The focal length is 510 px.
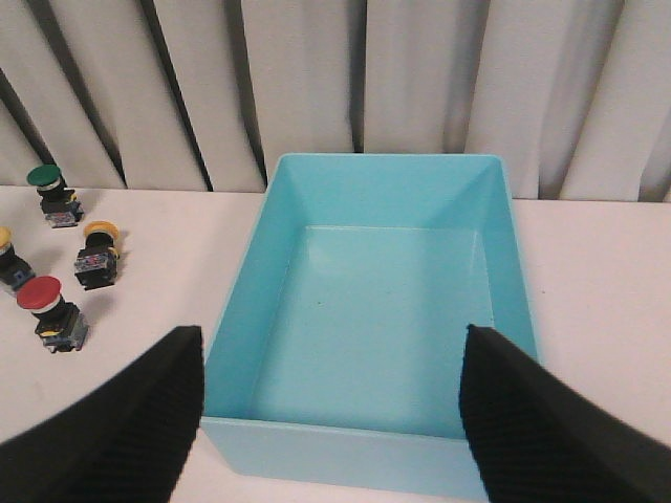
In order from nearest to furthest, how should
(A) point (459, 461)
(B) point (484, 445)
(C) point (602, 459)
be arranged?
(C) point (602, 459)
(B) point (484, 445)
(A) point (459, 461)

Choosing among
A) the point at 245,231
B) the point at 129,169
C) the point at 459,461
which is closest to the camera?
the point at 459,461

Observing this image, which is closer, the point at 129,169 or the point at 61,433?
the point at 61,433

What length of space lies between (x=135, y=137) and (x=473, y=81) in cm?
40.2

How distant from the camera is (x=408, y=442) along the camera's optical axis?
32.1 cm

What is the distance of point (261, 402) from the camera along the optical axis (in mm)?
449

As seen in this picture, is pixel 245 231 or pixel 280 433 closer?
pixel 280 433

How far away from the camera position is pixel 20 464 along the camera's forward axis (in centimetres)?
6.2

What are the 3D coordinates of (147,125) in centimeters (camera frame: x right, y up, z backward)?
(-21.9, 13.5, -61.7)

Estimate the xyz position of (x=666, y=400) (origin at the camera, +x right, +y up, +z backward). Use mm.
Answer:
(278, -135, -433)

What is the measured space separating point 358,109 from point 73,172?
0.40 m

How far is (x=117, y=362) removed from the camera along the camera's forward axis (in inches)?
19.65

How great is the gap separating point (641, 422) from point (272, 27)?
1.557 feet

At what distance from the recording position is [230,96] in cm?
57.6

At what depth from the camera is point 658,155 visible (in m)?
0.58

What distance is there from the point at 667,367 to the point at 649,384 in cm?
2.6

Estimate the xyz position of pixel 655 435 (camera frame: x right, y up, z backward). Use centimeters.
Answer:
(25.7, -15.6, -41.3)

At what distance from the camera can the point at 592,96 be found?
54.2cm

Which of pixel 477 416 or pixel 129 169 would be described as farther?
pixel 129 169

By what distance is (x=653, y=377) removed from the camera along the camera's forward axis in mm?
449

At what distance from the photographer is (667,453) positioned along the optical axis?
0.224 ft

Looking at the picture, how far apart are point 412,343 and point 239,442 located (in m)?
0.19

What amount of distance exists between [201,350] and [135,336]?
44.6 cm
